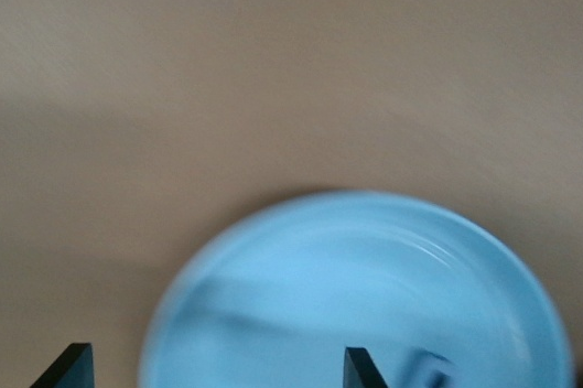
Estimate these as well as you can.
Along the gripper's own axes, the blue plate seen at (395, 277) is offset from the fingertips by 8 centimetres right, 2 centimetres up and 4 centimetres forward.
